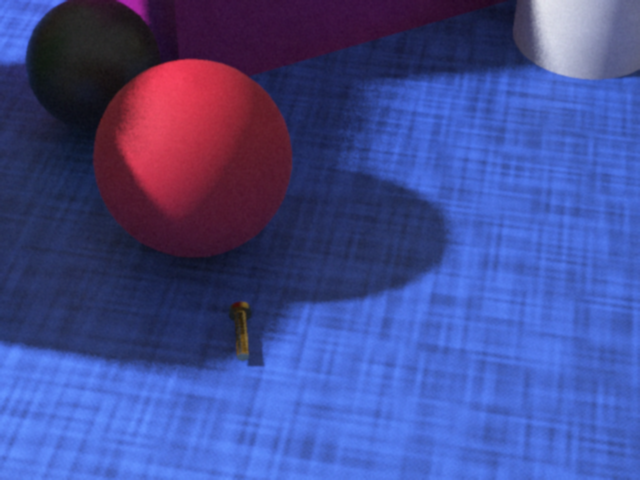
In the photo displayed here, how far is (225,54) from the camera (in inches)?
19.86

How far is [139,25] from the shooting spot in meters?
0.469

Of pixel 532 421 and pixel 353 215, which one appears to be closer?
pixel 532 421

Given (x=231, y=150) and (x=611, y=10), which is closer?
(x=231, y=150)

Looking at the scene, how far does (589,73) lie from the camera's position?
51.7 centimetres

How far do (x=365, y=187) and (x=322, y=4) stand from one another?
0.089 metres

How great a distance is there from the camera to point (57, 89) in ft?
1.509

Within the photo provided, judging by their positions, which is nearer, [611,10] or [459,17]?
[611,10]

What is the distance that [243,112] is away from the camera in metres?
0.403

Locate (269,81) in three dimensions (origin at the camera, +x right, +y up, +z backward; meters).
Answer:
(-0.021, 0.065, -0.515)

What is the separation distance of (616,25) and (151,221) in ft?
0.696

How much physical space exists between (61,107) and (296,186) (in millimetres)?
91

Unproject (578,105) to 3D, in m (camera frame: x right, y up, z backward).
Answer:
(0.104, 0.054, -0.506)

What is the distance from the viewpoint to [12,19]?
54.5 cm

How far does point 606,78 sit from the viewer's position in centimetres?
51.9

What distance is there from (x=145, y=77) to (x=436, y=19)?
17.8cm

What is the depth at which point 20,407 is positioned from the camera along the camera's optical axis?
1.286 ft
